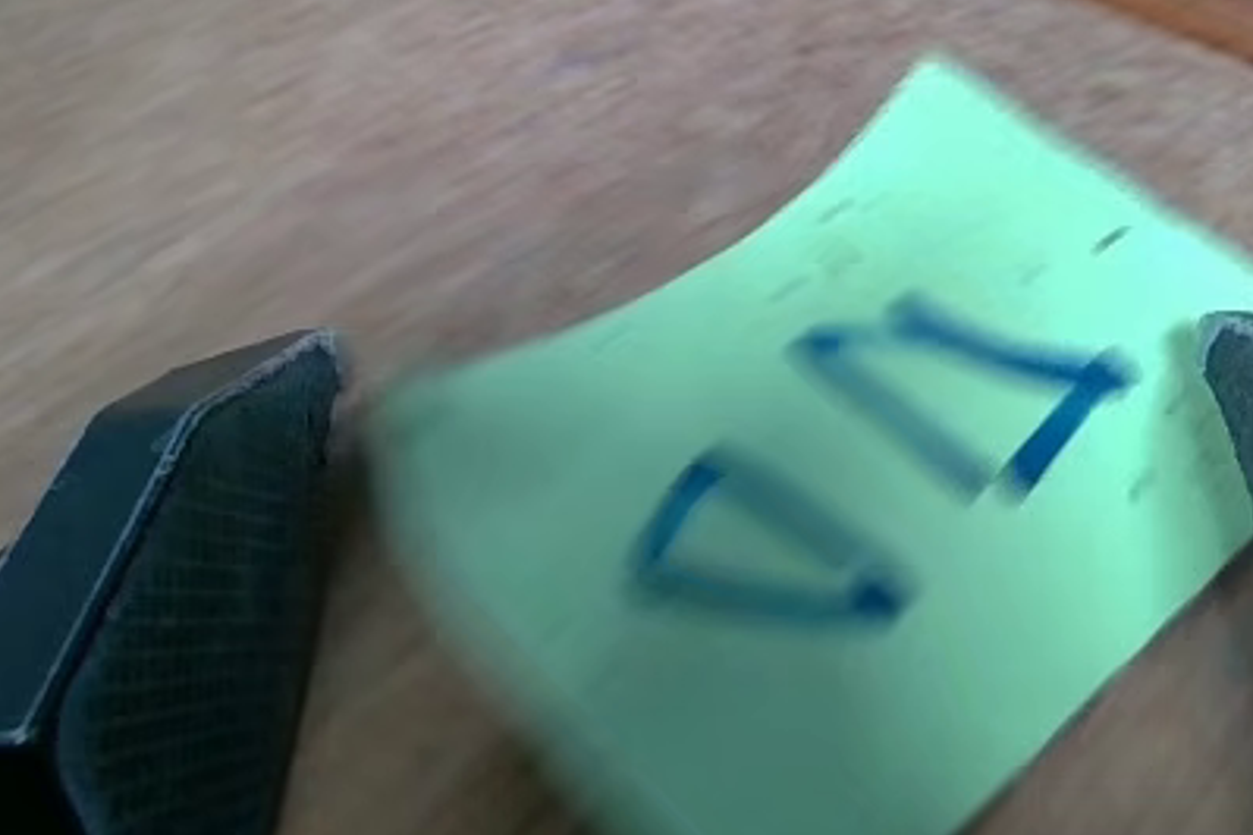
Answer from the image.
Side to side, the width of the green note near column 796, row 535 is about 5.0 cm.
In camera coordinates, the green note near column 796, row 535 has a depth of 10.0 cm.
